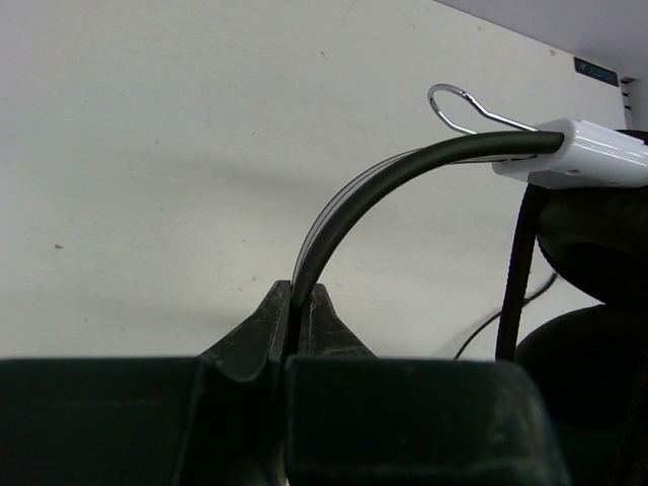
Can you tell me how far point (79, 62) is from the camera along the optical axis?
44.7cm

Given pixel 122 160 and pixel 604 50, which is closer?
pixel 122 160

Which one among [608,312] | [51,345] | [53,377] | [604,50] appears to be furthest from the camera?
[604,50]

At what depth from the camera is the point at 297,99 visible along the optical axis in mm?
522

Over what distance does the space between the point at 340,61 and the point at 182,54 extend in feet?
0.698

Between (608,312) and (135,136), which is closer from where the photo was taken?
(608,312)

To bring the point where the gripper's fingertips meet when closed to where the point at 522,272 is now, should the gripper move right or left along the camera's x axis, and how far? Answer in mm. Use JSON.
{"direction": "right", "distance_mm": 100}

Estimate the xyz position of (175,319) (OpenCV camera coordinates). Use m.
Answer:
(-0.148, 0.076, 0.417)

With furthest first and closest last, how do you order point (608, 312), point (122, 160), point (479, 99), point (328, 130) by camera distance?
point (479, 99) > point (328, 130) > point (122, 160) > point (608, 312)

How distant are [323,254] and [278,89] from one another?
45.0 cm

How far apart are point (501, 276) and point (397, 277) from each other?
165mm

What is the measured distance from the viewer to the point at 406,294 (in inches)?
19.90

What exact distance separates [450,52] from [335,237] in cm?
62.7

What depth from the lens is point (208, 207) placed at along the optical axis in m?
0.454

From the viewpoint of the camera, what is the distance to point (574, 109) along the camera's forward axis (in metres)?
0.687

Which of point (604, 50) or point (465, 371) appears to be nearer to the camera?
point (465, 371)

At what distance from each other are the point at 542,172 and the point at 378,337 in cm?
37.2

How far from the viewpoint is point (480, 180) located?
0.585 metres

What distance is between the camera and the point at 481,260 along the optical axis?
1.812ft

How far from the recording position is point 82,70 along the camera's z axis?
44.6 centimetres

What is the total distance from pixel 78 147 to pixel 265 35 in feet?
0.914

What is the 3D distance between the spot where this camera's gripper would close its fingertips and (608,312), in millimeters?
131

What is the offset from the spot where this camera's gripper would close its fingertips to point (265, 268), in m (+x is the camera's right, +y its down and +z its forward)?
(-0.053, 0.009, 0.309)

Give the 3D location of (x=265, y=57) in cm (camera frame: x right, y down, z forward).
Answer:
(-6.7, -25.1, 52.3)

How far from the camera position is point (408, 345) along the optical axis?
0.490 m

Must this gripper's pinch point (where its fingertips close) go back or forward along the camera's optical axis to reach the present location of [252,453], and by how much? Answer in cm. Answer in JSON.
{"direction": "back", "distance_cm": 8.4}

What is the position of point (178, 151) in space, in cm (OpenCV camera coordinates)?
(-15.9, -11.1, 45.9)
